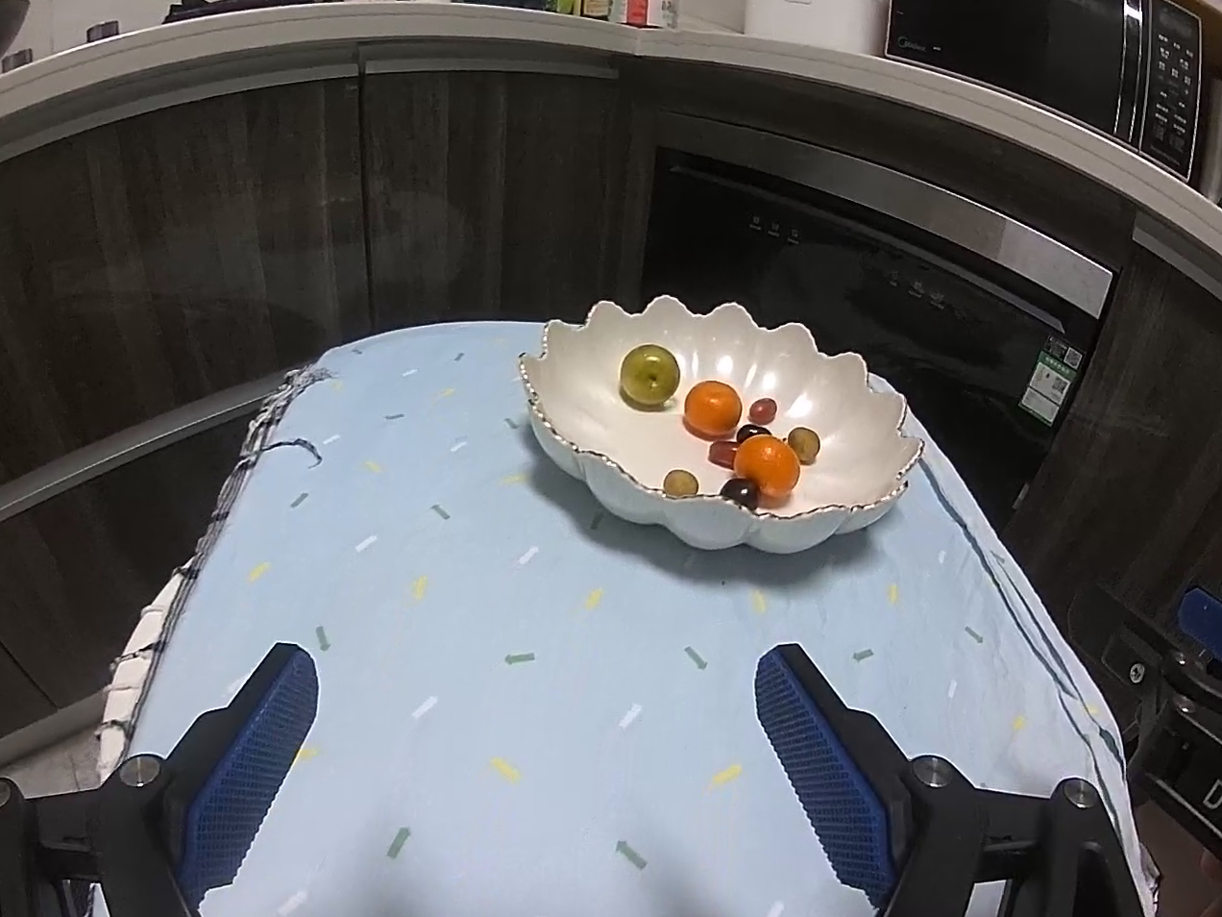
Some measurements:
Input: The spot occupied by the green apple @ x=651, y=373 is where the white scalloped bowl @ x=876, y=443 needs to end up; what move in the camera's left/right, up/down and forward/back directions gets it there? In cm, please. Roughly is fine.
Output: 16 centimeters left, 6 centimeters up and 6 centimeters forward
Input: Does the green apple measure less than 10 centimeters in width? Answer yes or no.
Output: Yes
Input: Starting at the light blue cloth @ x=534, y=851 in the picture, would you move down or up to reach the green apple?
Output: Up
